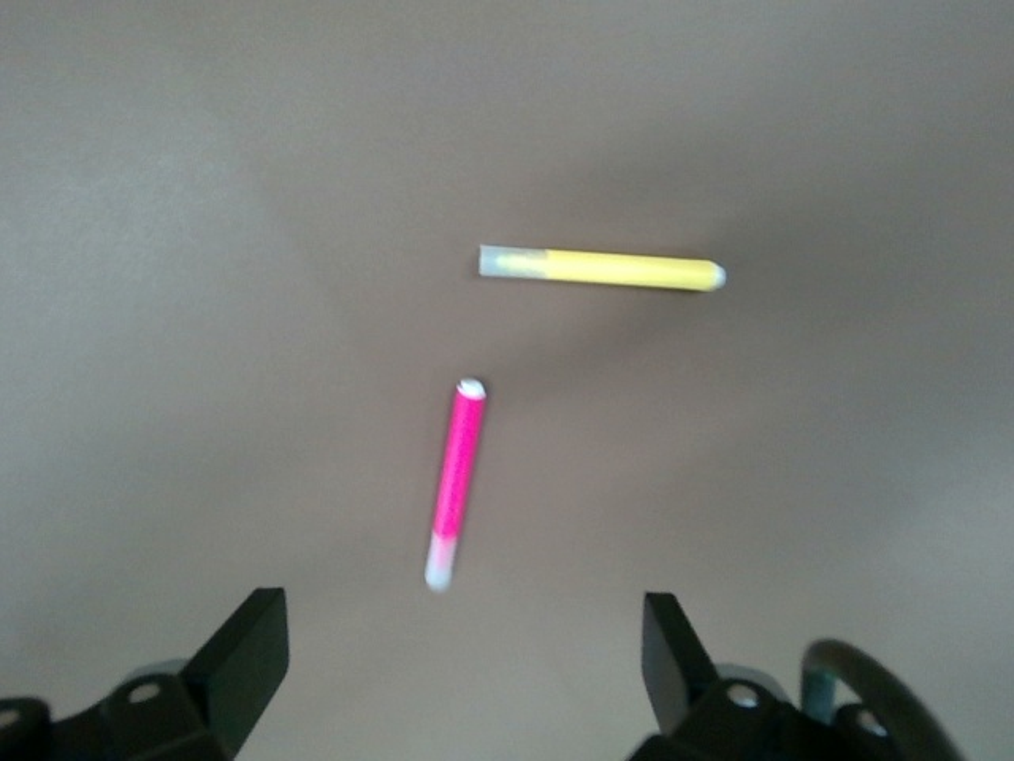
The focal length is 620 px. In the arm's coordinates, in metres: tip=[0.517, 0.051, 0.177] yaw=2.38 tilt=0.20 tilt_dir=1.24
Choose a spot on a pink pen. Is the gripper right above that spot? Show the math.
Pink pen: pixel (469, 397)
Spot straight below the gripper: (459, 391)
Error right in the image ≈ 0.006 m
Error up in the image ≈ -0.003 m
Image right, in the arm's axes = (cos(yaw), sin(yaw)) = (cos(2.38), sin(2.38)) = (-0.724, 0.690)
Image up, in the arm's axes = (-sin(yaw), cos(yaw)) = (-0.690, -0.724)
Move = error right × image right + error up × image up = 0.006 × (-0.724, 0.690) + (-0.003) × (-0.690, -0.724) = (-0.002, 0.006) m
New position = tip + move = (0.517, 0.051) + (-0.002, 0.006) = (0.515, 0.057) m
Distance to move = √((-0.002)² + 0.006²) = 0.006 m
Lined up (within 0.02 m)? 0.006 < 0.02, so yes
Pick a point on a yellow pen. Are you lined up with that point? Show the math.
Yellow pen: pixel (498, 260)
Spot straight below the gripper: (459, 391)
Error right in the image ≈ 0.023 m
Error up in the image ≈ 0.072 m
Image right, in the arm's axes = (cos(yaw), sin(yaw)) = (cos(2.38), sin(2.38)) = (-0.724, 0.690)
Image up, in the arm's axes = (-sin(yaw), cos(yaw)) = (-0.690, -0.724)
Move = error right × image right + error up × image up = 0.023 × (-0.724, 0.690) + 0.072 × (-0.690, -0.724) = (-0.066, -0.036) m
New position = tip + move = (0.517, 0.051) + (-0.066, -0.036) = (0.451, 0.015) m
Distance to move = √((-0.066)² + (-0.036)²) = 0.075 m
Lined up (within 0.02 m)? 0.075 ≥ 0.02, so no
